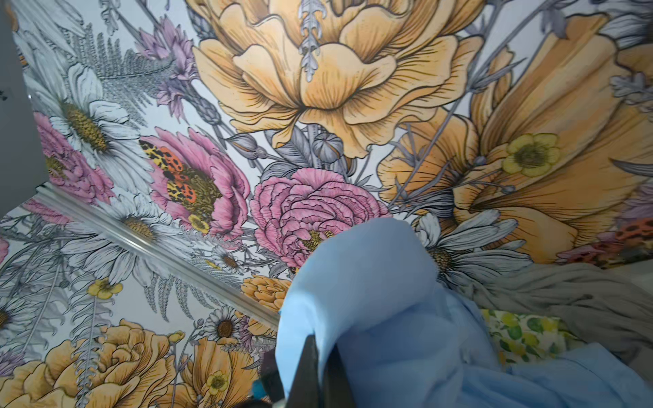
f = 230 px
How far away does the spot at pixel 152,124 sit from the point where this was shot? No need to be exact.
17 inches

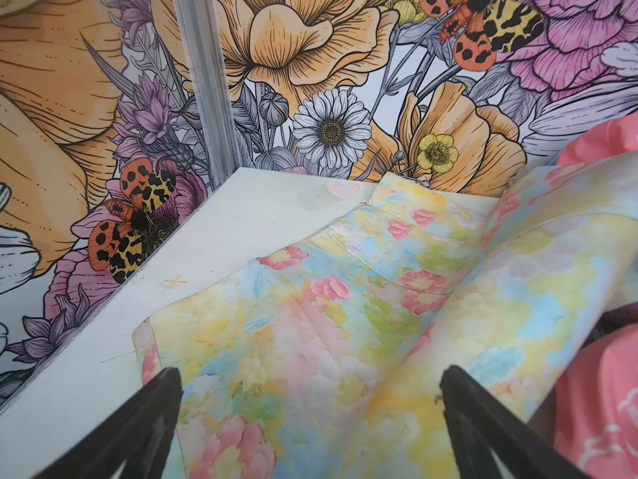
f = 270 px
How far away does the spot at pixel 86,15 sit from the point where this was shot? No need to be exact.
10 inches

